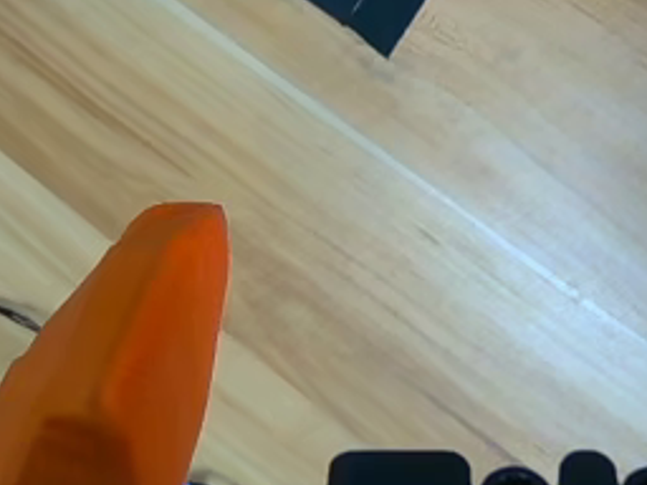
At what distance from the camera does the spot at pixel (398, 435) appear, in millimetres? about 358mm
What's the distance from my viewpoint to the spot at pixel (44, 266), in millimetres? about 411mm
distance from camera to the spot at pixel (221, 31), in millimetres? about 369mm
